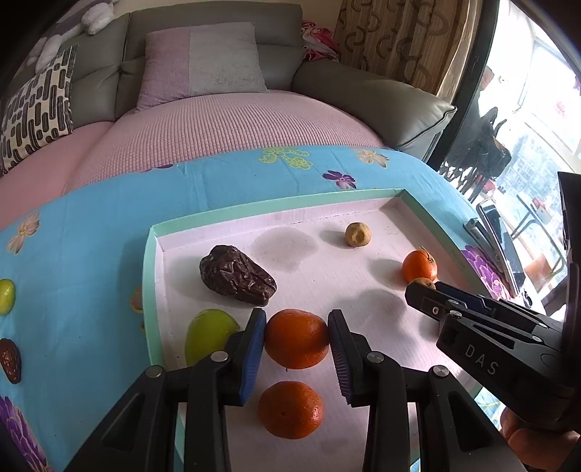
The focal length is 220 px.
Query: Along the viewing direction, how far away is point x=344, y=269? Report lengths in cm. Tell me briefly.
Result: Point x=344, y=269 lies at roughly 19.7 cm from the camera.
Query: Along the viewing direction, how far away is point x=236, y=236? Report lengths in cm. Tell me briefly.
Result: Point x=236, y=236 lies at roughly 19.9 cm from the camera.
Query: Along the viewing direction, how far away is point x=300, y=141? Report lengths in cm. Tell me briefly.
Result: Point x=300, y=141 lies at roughly 38.0 cm from the camera.
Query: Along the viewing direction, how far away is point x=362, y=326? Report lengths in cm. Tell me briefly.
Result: Point x=362, y=326 lies at roughly 16.4 cm from the camera.
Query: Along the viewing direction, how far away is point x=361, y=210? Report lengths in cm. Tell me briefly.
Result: Point x=361, y=210 lies at roughly 25.5 cm from the camera.
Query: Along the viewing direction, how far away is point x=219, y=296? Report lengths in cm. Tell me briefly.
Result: Point x=219, y=296 lies at roughly 16.0 cm from the camera.
